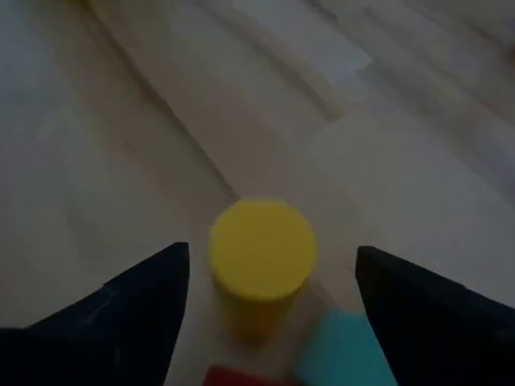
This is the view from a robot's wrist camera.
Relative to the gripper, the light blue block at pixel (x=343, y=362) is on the right.
